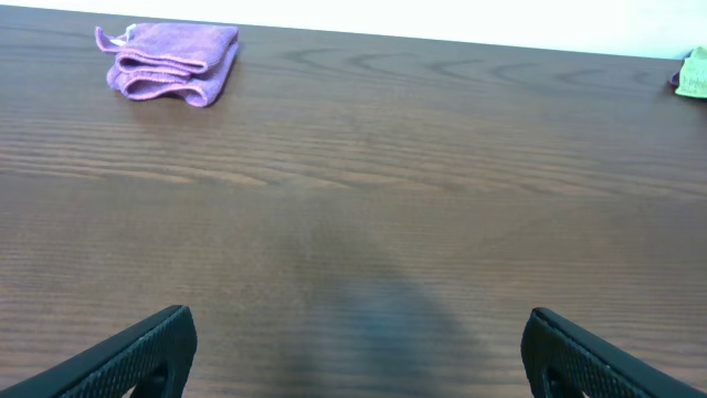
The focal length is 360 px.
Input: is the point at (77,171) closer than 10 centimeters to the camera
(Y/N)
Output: N.
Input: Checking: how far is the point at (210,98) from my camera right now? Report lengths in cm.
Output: 38 centimeters.
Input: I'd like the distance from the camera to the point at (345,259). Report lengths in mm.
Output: 269 millimeters.
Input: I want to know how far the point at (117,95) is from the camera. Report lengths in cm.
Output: 39 centimeters.
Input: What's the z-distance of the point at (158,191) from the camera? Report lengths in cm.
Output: 30 centimeters.
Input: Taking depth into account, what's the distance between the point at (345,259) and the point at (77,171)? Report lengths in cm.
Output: 24 centimeters.
